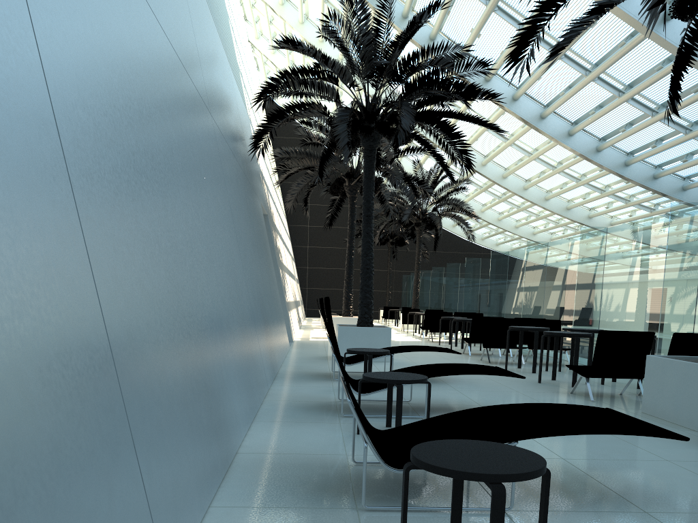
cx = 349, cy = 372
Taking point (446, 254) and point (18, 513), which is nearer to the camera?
point (18, 513)

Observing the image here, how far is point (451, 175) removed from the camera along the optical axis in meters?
12.6

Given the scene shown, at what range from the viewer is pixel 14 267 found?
5.24ft

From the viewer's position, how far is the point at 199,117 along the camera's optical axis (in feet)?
19.1

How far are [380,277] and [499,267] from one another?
64.3 ft

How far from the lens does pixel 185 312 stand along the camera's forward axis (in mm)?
3537

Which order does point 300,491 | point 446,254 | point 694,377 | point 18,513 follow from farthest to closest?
point 446,254, point 694,377, point 300,491, point 18,513

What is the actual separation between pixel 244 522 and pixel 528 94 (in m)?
17.5

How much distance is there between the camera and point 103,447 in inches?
77.0

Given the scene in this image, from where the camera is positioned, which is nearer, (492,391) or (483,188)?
(492,391)

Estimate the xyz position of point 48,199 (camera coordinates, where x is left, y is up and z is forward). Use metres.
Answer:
(0.96, 0.55, 1.89)

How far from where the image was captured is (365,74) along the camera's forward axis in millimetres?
10468

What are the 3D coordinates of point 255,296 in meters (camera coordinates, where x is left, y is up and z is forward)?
(1.25, 1.01, 7.96)

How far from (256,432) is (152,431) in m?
2.56

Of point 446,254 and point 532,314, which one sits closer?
point 532,314

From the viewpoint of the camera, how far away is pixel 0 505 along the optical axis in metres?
1.32

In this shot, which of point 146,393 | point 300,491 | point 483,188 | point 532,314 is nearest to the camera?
point 146,393

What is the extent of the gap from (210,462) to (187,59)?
4289 mm

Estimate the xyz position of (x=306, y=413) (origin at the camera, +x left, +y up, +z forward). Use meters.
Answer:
(0.42, -0.42, 5.92)

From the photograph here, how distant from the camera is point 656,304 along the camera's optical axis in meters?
9.43

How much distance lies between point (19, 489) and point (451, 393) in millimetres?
6519

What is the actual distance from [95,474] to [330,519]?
59.0 inches

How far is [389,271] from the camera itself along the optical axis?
1294 inches
